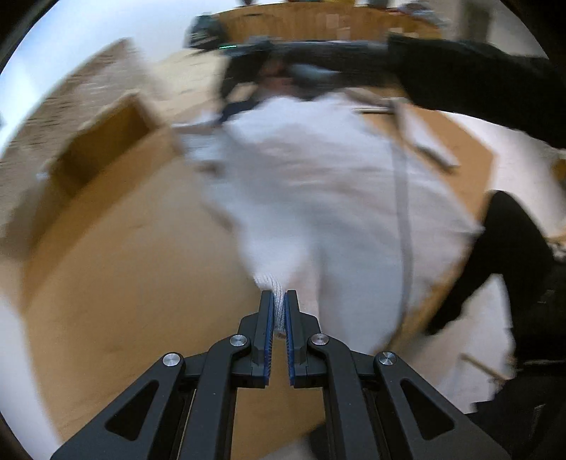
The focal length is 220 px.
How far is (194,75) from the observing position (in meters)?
0.598

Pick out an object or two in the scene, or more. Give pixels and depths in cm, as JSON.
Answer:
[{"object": "cardboard box", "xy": [105, 141], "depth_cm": 61.9}, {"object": "round wooden table", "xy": [123, 283], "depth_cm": 24.1}, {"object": "white knit garment", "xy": [318, 184], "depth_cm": 29.2}]

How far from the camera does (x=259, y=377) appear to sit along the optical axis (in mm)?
66

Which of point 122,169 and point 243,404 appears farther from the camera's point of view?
point 122,169

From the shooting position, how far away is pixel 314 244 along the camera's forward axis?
0.821 ft

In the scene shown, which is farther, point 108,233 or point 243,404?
point 108,233

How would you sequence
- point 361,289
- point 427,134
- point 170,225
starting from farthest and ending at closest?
point 427,134
point 170,225
point 361,289

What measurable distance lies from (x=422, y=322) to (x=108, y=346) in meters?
0.402

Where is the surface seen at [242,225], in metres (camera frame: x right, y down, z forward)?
(-0.048, -0.018, 0.269)

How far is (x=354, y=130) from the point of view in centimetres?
34.9

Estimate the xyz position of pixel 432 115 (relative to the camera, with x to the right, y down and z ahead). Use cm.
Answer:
(39.8, -32.6, 39.3)

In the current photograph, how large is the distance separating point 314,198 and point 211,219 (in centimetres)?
14.0

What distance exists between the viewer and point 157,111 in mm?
472

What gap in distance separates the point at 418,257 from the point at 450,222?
9.8cm

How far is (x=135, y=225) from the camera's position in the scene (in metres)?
0.283

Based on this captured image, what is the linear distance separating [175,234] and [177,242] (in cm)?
1.4

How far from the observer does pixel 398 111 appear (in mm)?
388

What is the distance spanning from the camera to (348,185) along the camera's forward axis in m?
0.288
